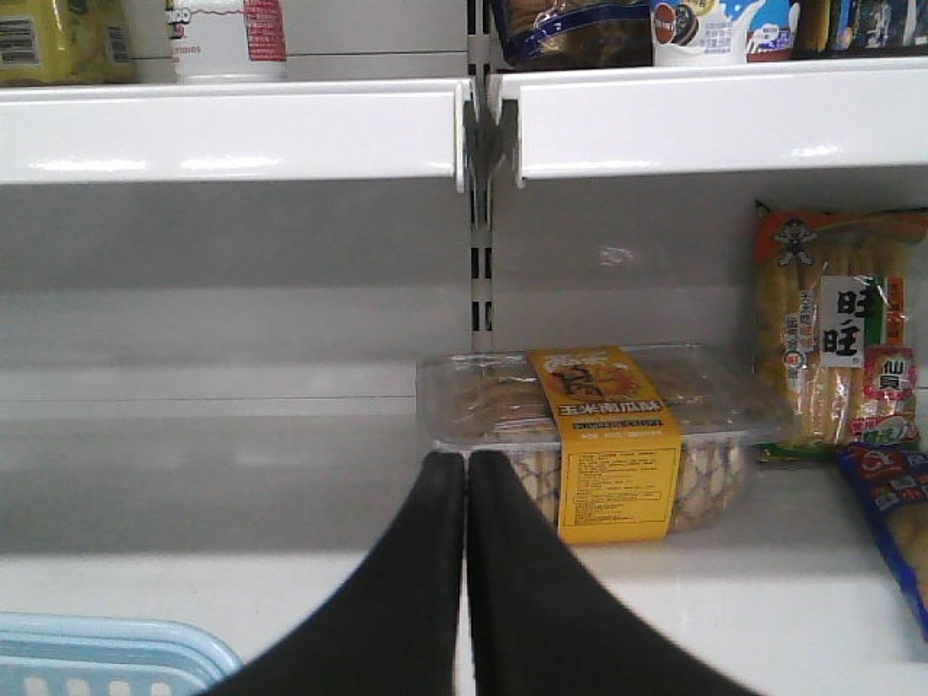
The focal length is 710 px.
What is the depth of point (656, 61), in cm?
37.0
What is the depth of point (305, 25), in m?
0.56
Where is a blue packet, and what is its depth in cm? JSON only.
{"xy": [892, 514], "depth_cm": 45.4}
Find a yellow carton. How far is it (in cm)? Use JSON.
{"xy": [51, 35], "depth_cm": 44.9}
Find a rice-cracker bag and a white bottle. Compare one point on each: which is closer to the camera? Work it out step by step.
Rice-cracker bag: at (841, 350), depth ≈ 55.1 cm
White bottle: at (225, 35), depth ≈ 31.9 cm
Compare the depths: 31.9 < 55.1
Closer: white bottle
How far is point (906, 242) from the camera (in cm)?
55.5
